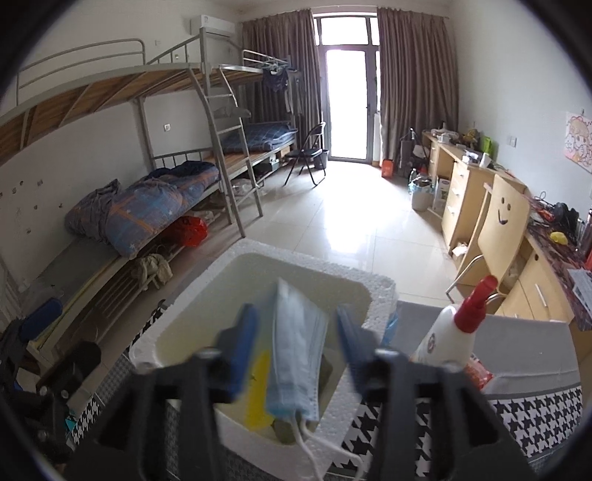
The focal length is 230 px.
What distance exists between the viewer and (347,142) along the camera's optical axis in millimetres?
3279

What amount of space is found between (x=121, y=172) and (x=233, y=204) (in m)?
1.29

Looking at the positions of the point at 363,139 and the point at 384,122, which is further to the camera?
the point at 363,139

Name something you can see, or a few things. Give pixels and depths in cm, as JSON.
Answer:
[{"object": "straps", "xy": [301, 438], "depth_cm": 9.5}, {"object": "foam box", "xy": [377, 291], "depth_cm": 17.9}]

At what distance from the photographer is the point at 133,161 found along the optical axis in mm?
1729

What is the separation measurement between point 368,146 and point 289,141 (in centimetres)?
123.5

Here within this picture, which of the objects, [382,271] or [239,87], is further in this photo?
[239,87]

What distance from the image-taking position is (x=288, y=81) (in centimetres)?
246.5

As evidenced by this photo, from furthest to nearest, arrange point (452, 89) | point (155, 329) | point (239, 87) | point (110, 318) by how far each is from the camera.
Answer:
point (239, 87), point (452, 89), point (110, 318), point (155, 329)

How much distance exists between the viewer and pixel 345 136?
323.0cm

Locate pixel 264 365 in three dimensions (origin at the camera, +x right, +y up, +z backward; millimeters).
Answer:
(-23, -81, -148)

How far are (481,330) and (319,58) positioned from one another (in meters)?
3.72

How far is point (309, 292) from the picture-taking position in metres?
0.22

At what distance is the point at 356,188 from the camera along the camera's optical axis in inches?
102.00

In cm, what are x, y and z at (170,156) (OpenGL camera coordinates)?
(-139.1, 105.1, -206.1)

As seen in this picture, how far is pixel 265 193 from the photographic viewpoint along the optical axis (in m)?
2.60

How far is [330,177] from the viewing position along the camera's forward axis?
2.92 m

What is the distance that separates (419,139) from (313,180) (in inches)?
66.11
